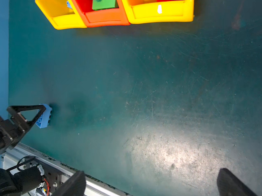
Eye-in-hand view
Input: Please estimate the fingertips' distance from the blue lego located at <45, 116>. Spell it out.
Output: Forty-four centimetres
